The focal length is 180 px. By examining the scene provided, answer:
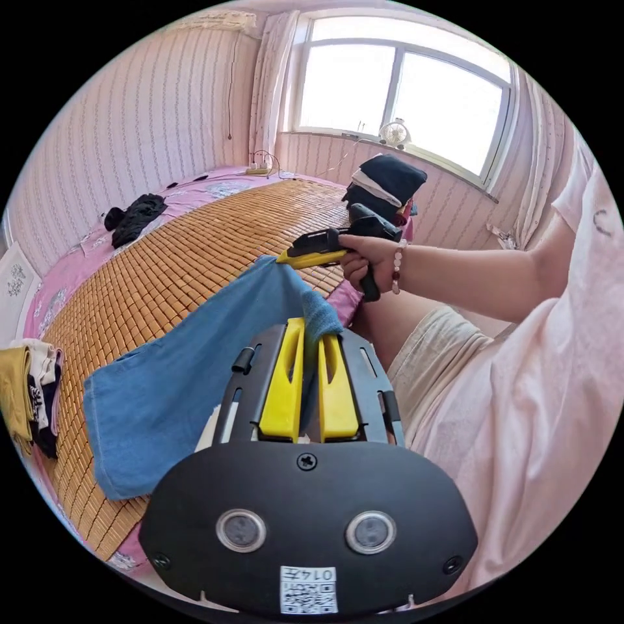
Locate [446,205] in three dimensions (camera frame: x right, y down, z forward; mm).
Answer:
(1108, -949, 1125)

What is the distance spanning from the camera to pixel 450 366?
196mm

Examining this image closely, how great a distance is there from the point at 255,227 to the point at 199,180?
118.4 centimetres

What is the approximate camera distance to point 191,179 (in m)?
1.096

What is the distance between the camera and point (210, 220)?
2.025 ft

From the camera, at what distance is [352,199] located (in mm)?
700

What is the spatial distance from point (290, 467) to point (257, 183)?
53.57 inches

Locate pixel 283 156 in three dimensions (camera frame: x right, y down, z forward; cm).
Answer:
(-35.5, -182.6, 157.3)

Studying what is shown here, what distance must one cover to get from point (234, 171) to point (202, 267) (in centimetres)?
146.8

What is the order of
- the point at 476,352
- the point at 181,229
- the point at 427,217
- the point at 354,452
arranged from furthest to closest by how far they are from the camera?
1. the point at 427,217
2. the point at 181,229
3. the point at 476,352
4. the point at 354,452

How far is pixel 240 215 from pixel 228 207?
14.3 centimetres

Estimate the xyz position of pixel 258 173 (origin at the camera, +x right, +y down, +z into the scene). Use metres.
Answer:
(-0.452, -1.165, 1.163)

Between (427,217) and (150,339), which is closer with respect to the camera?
(150,339)

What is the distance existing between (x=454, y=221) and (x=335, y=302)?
1592 mm

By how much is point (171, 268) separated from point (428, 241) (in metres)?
1.882

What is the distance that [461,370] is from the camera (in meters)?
0.184

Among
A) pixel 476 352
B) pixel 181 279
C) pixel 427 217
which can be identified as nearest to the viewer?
pixel 476 352

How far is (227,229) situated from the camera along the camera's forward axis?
0.574 metres

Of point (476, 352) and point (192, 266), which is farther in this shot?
point (192, 266)

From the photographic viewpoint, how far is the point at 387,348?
0.323 m

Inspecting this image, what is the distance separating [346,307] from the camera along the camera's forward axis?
43.4 centimetres

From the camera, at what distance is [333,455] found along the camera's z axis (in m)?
0.047

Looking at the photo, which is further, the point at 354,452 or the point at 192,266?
the point at 192,266
